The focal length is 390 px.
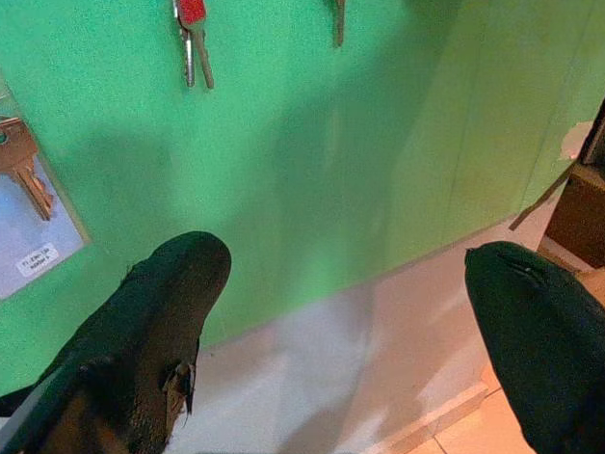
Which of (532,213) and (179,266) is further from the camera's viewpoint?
(532,213)

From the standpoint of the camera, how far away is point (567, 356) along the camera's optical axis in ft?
0.213

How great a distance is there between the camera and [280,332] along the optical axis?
0.371 meters

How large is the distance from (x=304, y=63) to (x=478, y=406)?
861 mm

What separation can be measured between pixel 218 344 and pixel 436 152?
0.247 meters

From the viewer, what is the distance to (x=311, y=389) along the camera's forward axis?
1.549ft

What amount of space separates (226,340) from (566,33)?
0.388 m

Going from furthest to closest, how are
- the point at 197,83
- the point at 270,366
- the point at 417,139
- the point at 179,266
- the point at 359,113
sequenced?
1. the point at 270,366
2. the point at 417,139
3. the point at 359,113
4. the point at 197,83
5. the point at 179,266

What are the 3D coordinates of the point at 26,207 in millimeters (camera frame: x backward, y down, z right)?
(-189, -9, -132)

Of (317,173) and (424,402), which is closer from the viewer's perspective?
(317,173)

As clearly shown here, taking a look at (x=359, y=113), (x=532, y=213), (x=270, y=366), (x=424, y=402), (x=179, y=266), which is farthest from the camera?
(x=424, y=402)

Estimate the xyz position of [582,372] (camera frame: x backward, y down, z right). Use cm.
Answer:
(-6.2, 2.3, 4.4)

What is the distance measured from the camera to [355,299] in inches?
15.76

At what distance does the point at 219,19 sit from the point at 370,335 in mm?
374

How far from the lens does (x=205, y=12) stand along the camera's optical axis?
18.5cm

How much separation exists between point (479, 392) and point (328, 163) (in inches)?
28.72

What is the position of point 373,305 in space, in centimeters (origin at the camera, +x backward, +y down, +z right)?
(-42.5, 8.4, 7.6)

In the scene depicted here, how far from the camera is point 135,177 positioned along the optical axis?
0.732 ft

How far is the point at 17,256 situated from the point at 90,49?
0.105 metres

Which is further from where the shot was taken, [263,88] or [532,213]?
[532,213]

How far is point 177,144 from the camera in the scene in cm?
22.4

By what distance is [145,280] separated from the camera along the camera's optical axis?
0.074 m

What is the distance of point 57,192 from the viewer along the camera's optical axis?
210mm
